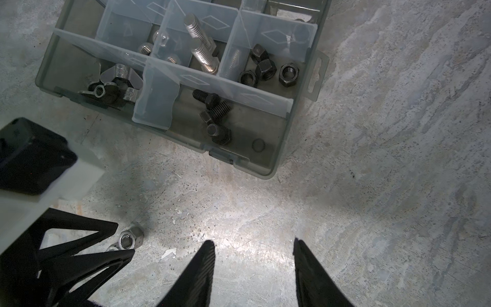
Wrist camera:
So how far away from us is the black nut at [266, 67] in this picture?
0.187 metres
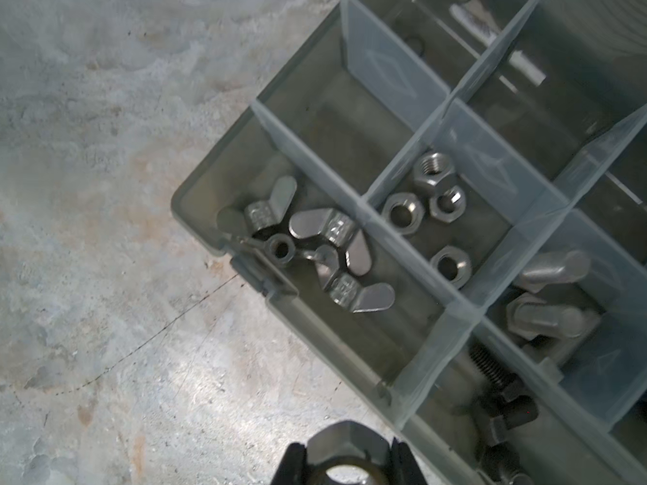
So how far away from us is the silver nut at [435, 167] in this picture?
0.201 metres
